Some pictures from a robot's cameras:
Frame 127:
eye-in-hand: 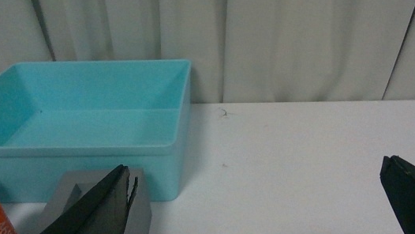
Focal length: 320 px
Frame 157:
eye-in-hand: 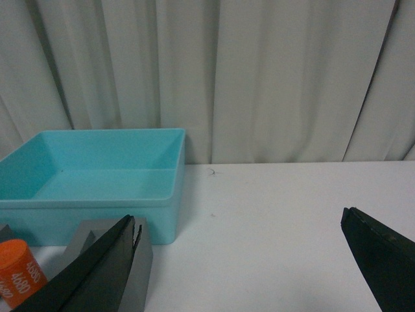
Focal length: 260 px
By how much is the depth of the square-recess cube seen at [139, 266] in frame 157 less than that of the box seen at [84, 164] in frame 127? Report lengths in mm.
57 mm
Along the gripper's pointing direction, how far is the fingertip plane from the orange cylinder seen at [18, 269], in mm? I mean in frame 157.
Roughly 119 mm
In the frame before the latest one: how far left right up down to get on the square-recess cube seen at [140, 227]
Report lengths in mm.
Left by 92 mm, then down by 220 mm
